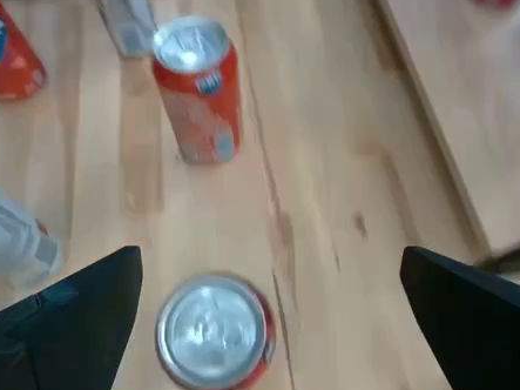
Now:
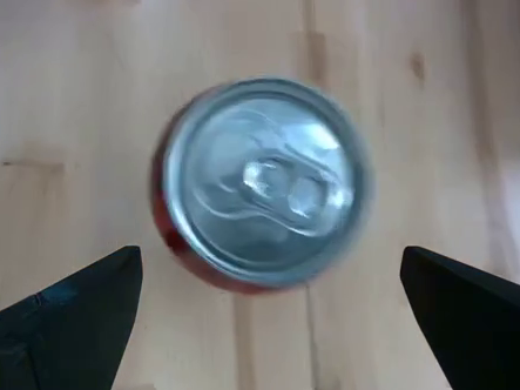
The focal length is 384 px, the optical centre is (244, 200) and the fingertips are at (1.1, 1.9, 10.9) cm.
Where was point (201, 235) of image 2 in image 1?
[178, 364]
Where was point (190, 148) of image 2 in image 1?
[172, 318]
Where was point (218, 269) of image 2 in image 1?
[187, 384]
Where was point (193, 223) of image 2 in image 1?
[174, 357]
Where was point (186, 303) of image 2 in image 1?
out of view
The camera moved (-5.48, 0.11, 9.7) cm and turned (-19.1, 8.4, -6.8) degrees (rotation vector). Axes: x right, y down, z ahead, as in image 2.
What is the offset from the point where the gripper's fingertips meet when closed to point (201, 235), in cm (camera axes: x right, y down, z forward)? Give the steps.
In image 1: (178, 364)
Lens distortion: small
Without the rotation = (178, 364) rotated by (19.1, -8.4, 6.8) degrees = (114, 219)
Disparity in x = 114 - 201 = -87 px
Pixels from centre = 114 - 244 = -130 px
Depth = (focal length * move right - pixels from centre * move ahead) / disparity = (384 * (-5.48) - (-130) * 9.7) / (-87) = (-2104.32 - (-1261)) / (-87) = -843.32 / (-87) = 9.7 cm
Right of the camera = (x - centre x) * depth / focal length = (201 - 244) * 9.7 / 384 = -1.1 cm
Down from the camera = (y - centre y) * depth / focal length = (235 - 200) * 9.7 / 384 = 0.9 cm
Offset = (right, down, depth) - fingertips = (-1.1, 0.9, 9.7) - (1.1, 1.9, 10.9) = (-2.2, -1.0, -1.2) cm
Between the fingers? maybe
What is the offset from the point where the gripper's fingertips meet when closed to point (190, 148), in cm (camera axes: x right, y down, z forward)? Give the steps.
In image 1: (172, 318)
Lens distortion: small
Without the rotation = (172, 318) rotated by (19.1, -8.4, 6.8) degrees = (110, 176)
Disparity in x = 110 - 190 = -80 px
Pixels from centre = 110 - 244 = -134 px
Depth = (focal length * move right - pixels from centre * move ahead) / disparity = (384 * (-5.48) - (-134) * 9.7) / (-80) = (-2104.32 - (-1299.8)) / (-80) = -804.52 / (-80) = 10.1 cm
Right of the camera = (x - centre x) * depth / focal length = (190 - 244) * 10.1 / 384 = -1.4 cm
Down from the camera = (y - centre y) * depth / focal length = (148 - 200) * 10.1 / 384 = -1.4 cm
Offset = (right, down, depth) - fingertips = (-1.4, -1.4, 10.1) - (1.1, 1.9, 10.9) = (-2.5, -3.3, -0.8) cm
Between the fingers? no
